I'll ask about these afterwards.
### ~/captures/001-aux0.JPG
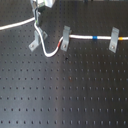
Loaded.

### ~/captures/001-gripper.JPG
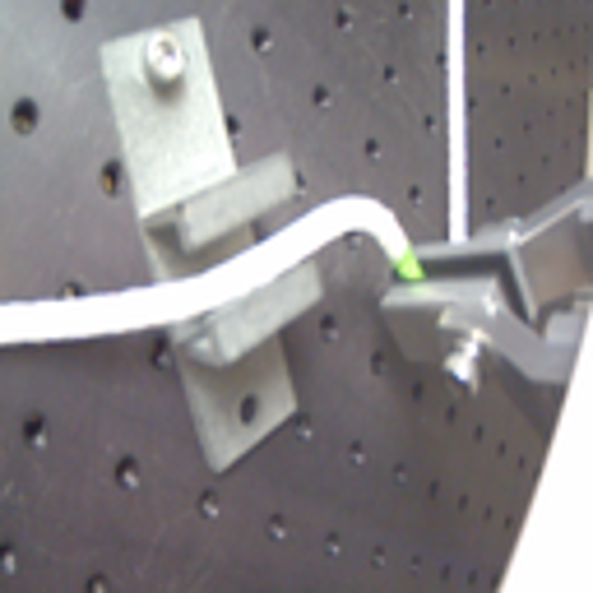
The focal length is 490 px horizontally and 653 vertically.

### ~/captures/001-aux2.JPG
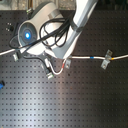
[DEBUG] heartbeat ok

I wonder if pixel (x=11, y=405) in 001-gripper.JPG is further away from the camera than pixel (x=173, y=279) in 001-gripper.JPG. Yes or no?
No.
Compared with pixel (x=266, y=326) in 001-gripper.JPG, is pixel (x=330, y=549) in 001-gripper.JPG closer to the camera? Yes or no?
No.
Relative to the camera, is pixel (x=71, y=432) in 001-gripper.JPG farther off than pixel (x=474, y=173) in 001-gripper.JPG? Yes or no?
No.
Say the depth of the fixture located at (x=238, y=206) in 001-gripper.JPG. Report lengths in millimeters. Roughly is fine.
101 mm.
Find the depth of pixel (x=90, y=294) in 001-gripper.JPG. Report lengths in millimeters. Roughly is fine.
109 mm.
